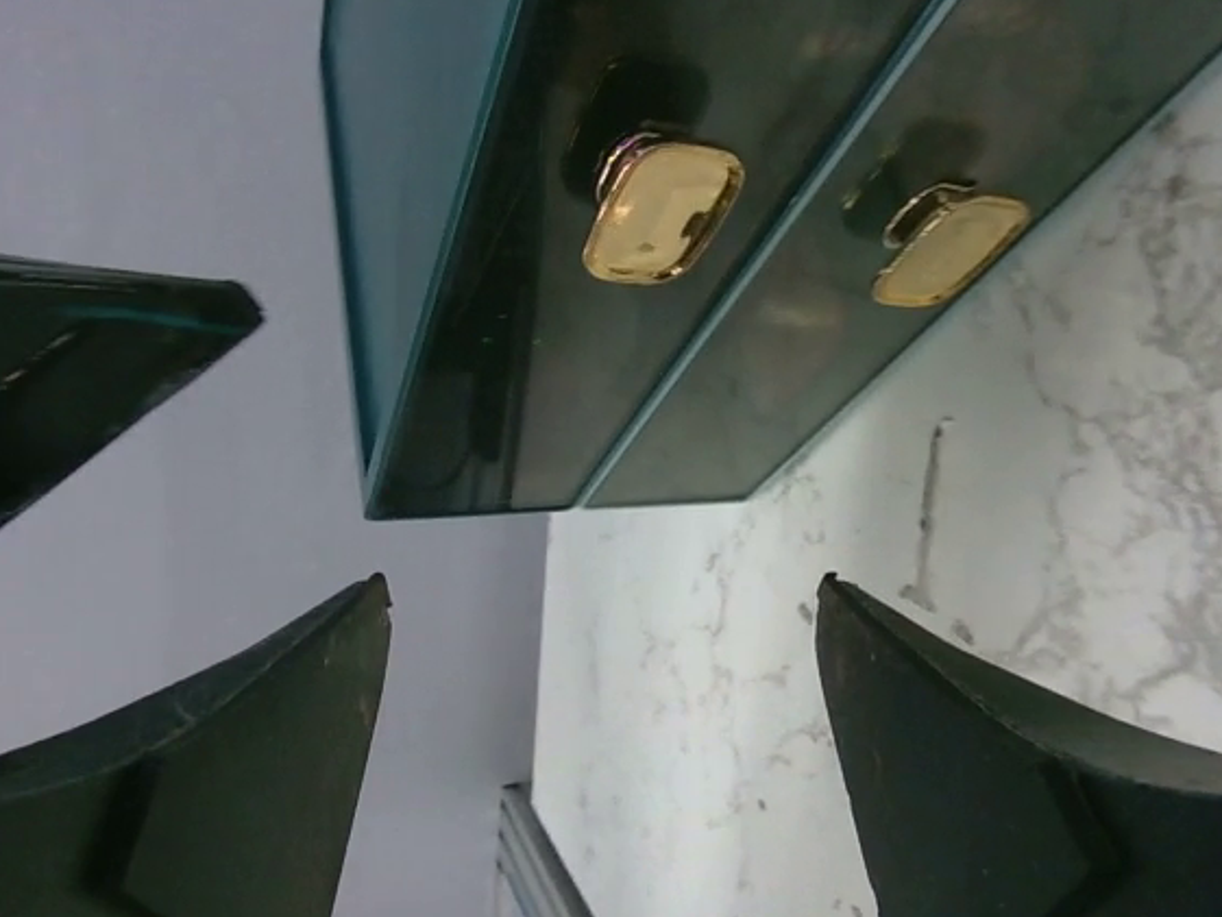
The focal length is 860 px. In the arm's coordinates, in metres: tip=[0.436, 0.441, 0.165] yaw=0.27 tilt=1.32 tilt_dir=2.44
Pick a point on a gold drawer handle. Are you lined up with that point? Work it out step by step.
Gold drawer handle: at (948, 231)
Going straight down, the gripper lands at: (1148, 574)
Gap right in the image ≈ -0.013 m
Gap up in the image ≈ 0.084 m
Image right, in the arm's axes = (cos(yaw), sin(yaw)) = (cos(0.27), sin(0.27)) = (0.964, 0.267)
Image up, in the arm's axes = (-sin(yaw), cos(yaw)) = (-0.267, 0.964)
Move = gap right × image right + gap up × image up = -0.013 × (0.964, 0.267) + 0.084 × (-0.267, 0.964) = (-0.035, 0.078) m
New position = tip + move = (0.436, 0.441) + (-0.035, 0.078) = (0.401, 0.519) m
Length of the move = √((-0.035)² + 0.078²) = 0.085 m
Lined up (within 0.02 m)? 0.085 ≥ 0.02, so no
